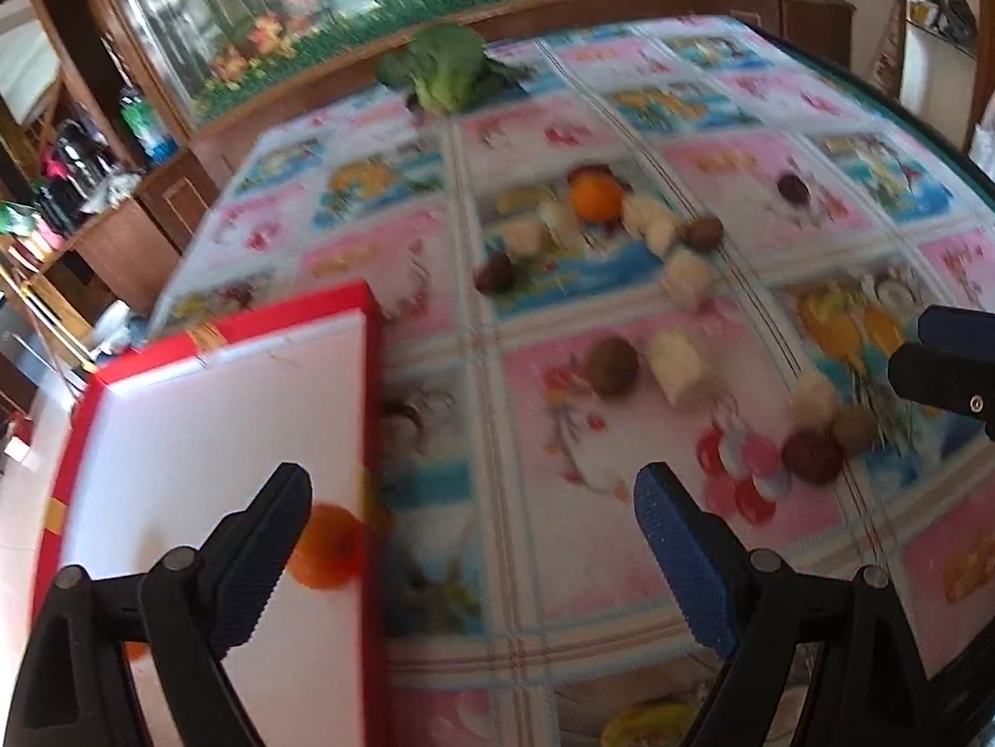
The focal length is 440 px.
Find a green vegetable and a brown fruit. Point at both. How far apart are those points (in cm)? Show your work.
Green vegetable: at (449, 72), depth ≈ 38.6 cm
Brown fruit: at (613, 361), depth ≈ 17.1 cm
Gap across the image ≈ 29.6 cm
Depth gap = 38.6 − 17.1 = 21.5 cm
Total distance = √(gap across the image² + depth gap²) = √(29.6² + 21.5²) = 36.6 cm
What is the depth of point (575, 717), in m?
0.11
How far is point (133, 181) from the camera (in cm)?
103.3
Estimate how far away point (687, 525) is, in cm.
7.9
